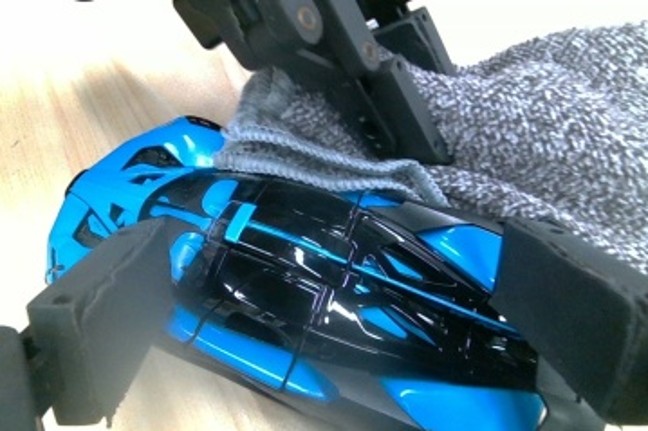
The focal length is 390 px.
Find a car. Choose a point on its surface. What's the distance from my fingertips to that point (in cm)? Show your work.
Where the fingertips would meet: at (330, 238), depth ≈ 11.2 cm
Car: at (333, 287), depth ≈ 9.5 cm
Forward = object depth - fingertip depth = 9.5 - 11.2 = -1.7 cm
Right of the fingertips ≈ -0.1 cm
Down from the fingertips ≈ 1.1 cm
Straight-line distance = √(forward² + right² + down²) = √((-1.7)² + (-0.1)² + 1.1²) = 2.0 cm
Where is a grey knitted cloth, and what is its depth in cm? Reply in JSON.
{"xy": [558, 116], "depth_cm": 11.2}
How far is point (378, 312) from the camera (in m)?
0.09
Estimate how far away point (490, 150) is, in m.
0.12
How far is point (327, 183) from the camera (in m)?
0.12
